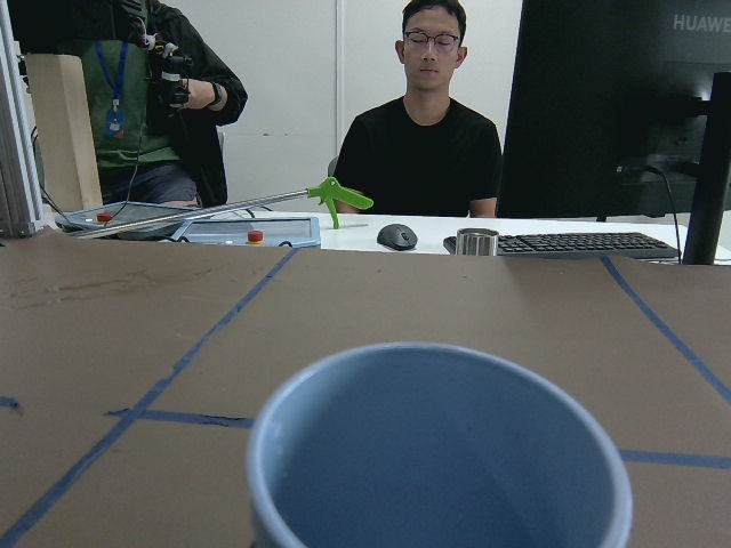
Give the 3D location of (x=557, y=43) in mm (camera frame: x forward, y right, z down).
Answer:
(672, 243, -291)

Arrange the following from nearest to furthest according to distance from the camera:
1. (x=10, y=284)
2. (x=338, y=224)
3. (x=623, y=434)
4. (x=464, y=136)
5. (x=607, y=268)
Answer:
(x=623, y=434)
(x=10, y=284)
(x=607, y=268)
(x=338, y=224)
(x=464, y=136)

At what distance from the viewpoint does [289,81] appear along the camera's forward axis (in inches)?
98.70

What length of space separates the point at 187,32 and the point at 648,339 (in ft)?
5.569

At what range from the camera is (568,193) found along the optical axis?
752mm

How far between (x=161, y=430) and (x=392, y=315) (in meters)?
0.239

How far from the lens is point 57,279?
0.595 m

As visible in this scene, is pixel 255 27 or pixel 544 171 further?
pixel 255 27

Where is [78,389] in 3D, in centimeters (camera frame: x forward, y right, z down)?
(37.2, -20.3, 8.3)

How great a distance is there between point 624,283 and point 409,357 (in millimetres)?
517

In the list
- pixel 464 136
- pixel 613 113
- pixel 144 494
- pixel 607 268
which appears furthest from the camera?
pixel 464 136

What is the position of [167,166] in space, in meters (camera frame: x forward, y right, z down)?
(1.674, -0.633, -0.337)

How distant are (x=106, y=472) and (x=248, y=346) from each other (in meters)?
0.163

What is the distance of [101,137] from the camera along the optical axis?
163.9 cm

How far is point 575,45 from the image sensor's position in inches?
26.67

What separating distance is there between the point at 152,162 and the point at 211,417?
1.509 m

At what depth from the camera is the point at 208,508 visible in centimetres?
26.4

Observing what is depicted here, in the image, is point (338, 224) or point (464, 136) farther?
point (464, 136)

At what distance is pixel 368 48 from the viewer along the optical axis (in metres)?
2.421

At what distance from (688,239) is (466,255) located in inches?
12.89

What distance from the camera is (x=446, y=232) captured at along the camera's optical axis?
3.997ft

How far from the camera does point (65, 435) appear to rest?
32.1cm

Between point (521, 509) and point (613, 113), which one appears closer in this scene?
point (521, 509)
